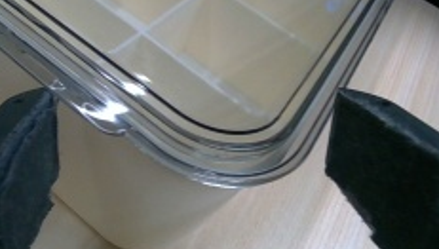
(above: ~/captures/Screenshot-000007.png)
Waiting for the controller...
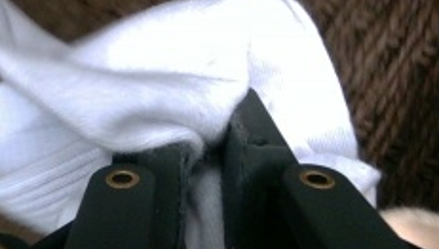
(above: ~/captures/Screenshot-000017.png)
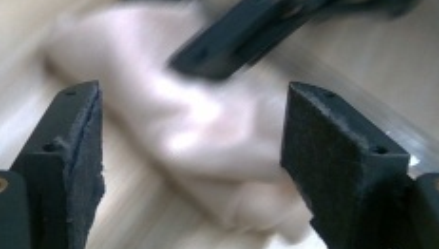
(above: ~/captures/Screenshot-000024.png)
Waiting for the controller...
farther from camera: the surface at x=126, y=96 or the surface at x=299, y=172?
The surface at x=126, y=96
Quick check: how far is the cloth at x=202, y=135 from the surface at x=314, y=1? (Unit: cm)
5.1 centimeters
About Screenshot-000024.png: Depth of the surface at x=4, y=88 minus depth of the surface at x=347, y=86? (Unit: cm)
-5.7 centimeters
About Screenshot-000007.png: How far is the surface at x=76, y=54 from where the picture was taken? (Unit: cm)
8.9 centimeters
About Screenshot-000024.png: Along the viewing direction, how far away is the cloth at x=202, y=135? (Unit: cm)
12.6 centimeters
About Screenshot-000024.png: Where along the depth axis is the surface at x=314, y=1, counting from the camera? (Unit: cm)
12.0 centimeters
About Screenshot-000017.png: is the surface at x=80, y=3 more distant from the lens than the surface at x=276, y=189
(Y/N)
Y
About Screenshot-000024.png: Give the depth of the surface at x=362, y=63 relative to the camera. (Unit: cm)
20.7 centimeters
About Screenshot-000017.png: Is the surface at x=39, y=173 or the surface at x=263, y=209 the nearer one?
The surface at x=263, y=209
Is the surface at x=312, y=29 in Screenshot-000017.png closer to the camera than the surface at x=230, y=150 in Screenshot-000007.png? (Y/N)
N
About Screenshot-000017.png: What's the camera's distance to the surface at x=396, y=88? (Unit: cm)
14.3 centimeters
